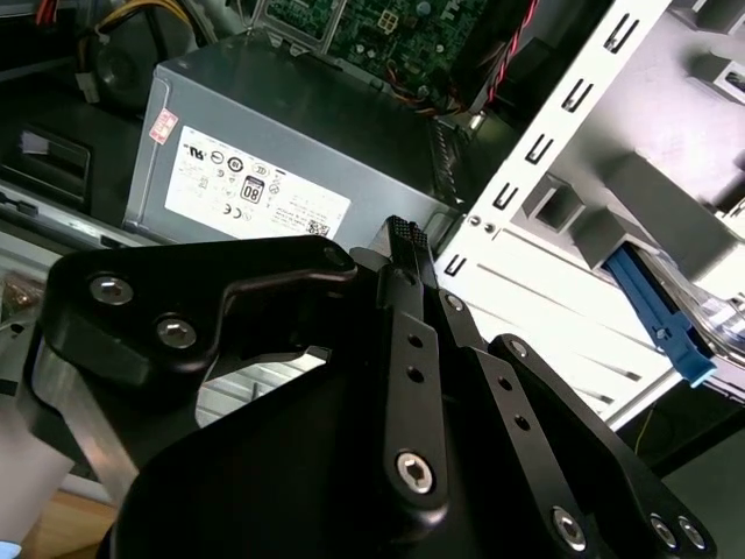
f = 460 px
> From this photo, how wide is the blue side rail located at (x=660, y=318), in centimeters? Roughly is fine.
2
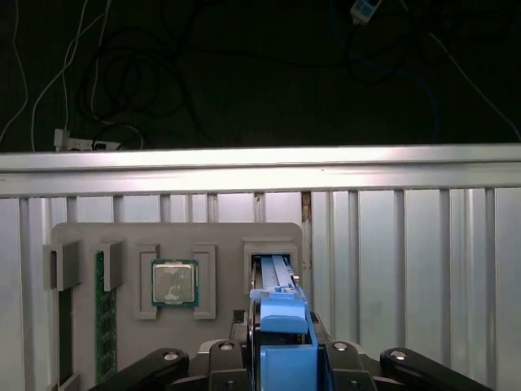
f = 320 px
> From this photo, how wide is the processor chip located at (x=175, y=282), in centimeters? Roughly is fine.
4
